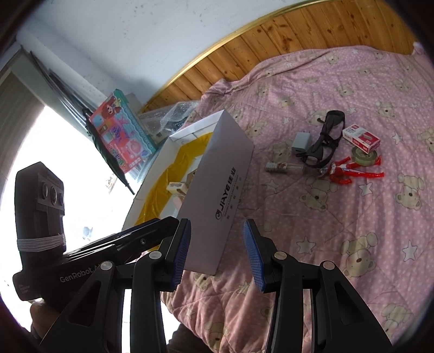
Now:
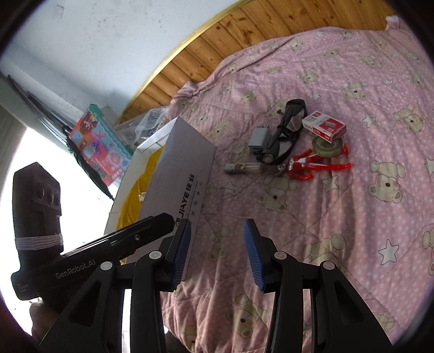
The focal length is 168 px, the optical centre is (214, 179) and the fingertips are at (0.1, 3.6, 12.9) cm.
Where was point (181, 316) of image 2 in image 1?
[208, 312]
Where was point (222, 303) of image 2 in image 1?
[258, 298]
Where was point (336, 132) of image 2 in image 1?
[373, 145]
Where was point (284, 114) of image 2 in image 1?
[325, 123]
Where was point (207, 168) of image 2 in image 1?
[246, 165]
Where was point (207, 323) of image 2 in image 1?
[241, 319]
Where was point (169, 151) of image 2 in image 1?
[215, 141]
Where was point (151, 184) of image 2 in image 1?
[196, 172]
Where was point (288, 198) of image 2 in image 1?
[329, 199]
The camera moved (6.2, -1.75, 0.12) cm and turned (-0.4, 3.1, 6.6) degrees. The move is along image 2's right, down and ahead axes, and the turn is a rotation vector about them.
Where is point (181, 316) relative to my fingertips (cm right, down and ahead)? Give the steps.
In image 1: (208, 312)
Lens distortion: too large to triangulate
Estimated depth ≈ 21.9 cm
Right of the camera ≈ -6.0 cm
Down from the camera ≈ 24.4 cm
From the fingertips = (right, down, depth) − fingertips = (-6.0, 24.4, 21.9) − (0.1, 3.6, 12.9) = (-6.1, 20.8, 9.0) cm
Between the fingers? no
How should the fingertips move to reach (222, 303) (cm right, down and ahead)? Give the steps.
In image 1: (258, 298)
Lens distortion: too large to triangulate
Estimated depth ≈ 19.4 cm
Right of the camera ≈ 1.0 cm
Down from the camera ≈ 18.0 cm
From the fingertips = (right, down, depth) − fingertips = (1.0, 18.0, 19.4) − (0.1, 3.6, 12.9) = (0.9, 14.4, 6.5) cm
Between the fingers? no
